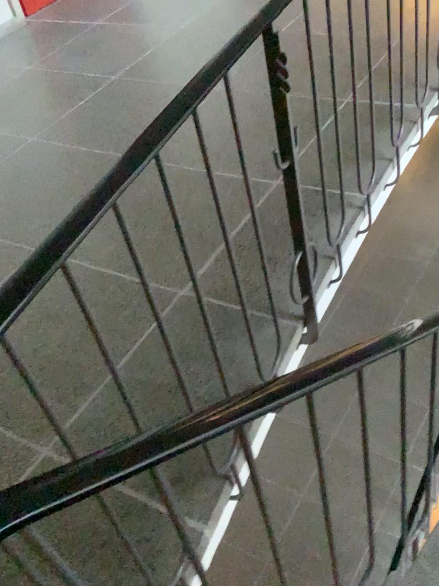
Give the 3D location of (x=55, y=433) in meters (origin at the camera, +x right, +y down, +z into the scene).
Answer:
(-0.44, 0.38, 1.76)

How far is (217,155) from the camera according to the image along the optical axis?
239 cm

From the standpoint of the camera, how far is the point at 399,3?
2711 mm

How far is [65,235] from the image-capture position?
2.94 feet

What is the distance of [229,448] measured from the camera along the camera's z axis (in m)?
1.49

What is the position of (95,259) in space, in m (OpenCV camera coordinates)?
(-0.42, -0.11, 2.17)

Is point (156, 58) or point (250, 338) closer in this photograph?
point (250, 338)

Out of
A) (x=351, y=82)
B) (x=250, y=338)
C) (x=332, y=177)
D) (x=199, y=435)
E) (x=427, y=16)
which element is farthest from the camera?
(x=427, y=16)

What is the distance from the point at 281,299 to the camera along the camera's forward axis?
2.05 meters

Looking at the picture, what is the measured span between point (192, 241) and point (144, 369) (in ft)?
1.76

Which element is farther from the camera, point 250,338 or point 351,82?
point 351,82

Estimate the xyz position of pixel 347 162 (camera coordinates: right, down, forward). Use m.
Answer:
(0.50, -0.51, 2.49)

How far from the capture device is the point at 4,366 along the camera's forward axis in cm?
204

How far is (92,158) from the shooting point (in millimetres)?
2986

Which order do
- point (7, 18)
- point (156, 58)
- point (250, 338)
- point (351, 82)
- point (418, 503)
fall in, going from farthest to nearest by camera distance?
point (7, 18) > point (156, 58) > point (351, 82) > point (250, 338) > point (418, 503)

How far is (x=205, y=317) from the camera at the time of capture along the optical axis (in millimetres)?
1974

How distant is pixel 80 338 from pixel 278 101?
96 centimetres

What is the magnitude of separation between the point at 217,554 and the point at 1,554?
63 cm

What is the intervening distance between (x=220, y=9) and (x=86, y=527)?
3.52 metres

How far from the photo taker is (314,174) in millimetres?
2406

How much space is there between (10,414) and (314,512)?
1017 millimetres

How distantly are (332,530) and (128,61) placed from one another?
3.10m

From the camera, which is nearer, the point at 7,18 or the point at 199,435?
the point at 199,435
